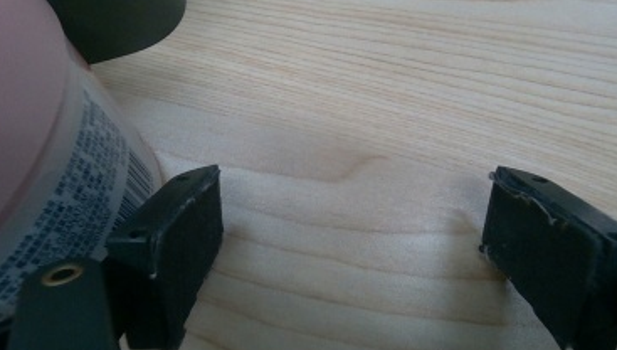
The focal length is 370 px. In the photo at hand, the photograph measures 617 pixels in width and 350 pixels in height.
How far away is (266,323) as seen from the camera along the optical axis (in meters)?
0.094

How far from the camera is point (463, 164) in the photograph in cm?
11.3

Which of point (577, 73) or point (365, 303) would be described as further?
point (577, 73)

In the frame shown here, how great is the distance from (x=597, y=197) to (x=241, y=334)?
0.110 m

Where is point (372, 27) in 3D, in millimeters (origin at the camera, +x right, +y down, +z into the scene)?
(25, -58, 143)

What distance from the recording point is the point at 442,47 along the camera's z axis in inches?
5.40

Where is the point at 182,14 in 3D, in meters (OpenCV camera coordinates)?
(-0.051, -0.065, 0.149)

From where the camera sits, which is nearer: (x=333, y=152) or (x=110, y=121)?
(x=110, y=121)

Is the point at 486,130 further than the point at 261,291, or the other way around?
the point at 486,130

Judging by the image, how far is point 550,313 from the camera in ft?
0.225

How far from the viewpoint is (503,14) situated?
14.5cm

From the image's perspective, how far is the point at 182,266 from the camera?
6.9 cm

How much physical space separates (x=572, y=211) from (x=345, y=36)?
10.3cm

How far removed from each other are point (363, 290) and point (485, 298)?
32 millimetres

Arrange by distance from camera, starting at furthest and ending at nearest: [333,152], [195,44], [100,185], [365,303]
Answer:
[195,44] > [333,152] > [365,303] > [100,185]

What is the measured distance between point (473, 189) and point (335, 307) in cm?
5.4

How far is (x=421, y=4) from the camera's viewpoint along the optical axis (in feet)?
0.489

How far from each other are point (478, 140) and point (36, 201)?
0.380 ft

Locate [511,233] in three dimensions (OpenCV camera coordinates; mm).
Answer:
(45, 13, 80)

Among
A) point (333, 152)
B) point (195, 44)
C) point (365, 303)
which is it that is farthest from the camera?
point (195, 44)

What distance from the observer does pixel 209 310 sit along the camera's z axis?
0.096 metres

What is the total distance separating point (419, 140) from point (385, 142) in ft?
0.036

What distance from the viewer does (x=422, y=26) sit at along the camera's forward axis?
0.469ft
